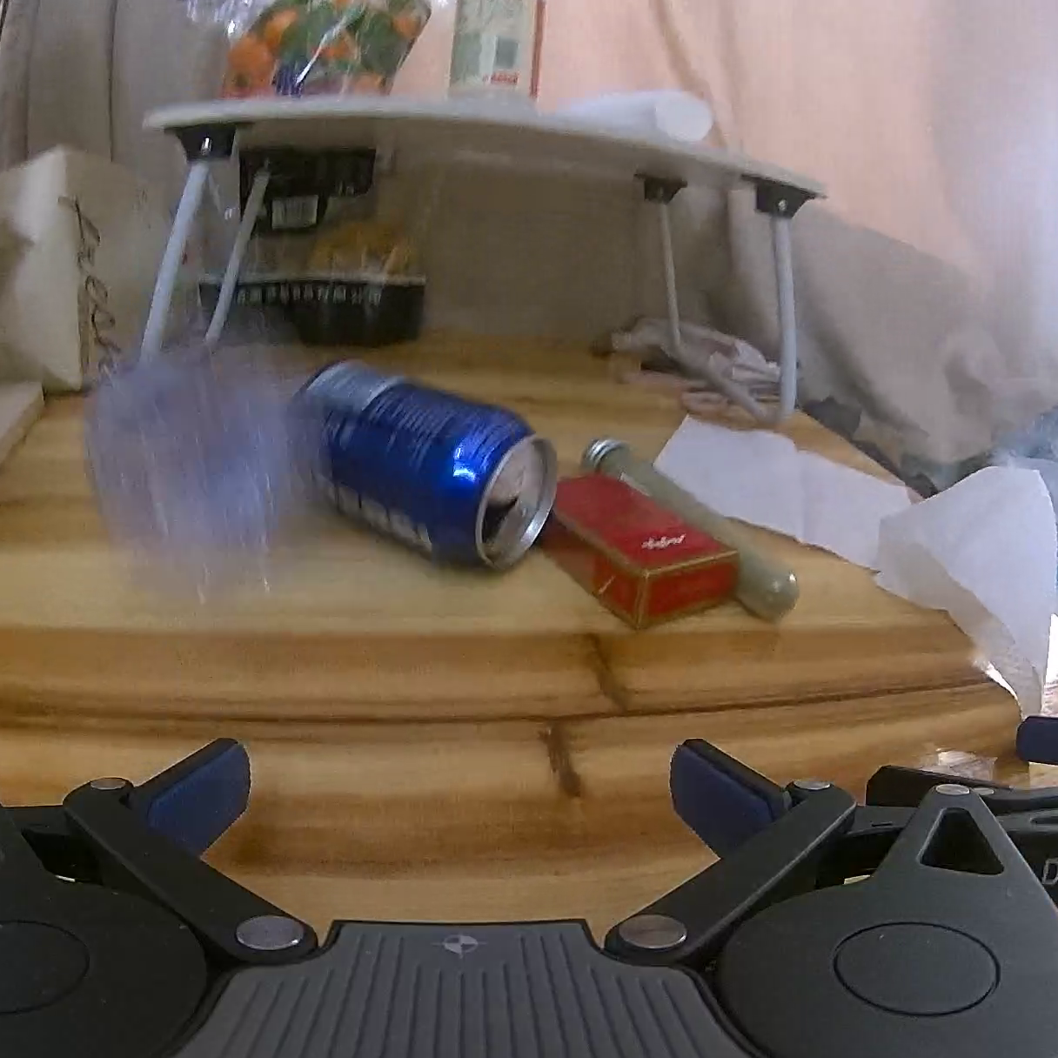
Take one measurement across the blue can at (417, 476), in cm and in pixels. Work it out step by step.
Real span ≈ 6.1 cm
Endpoints: (397, 541), (444, 390)
Span in pixels = √((444 - 397)² + (541 - 390)²) = 158 px
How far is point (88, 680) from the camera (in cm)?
18.2
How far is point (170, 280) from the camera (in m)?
0.330
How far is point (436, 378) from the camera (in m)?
0.489
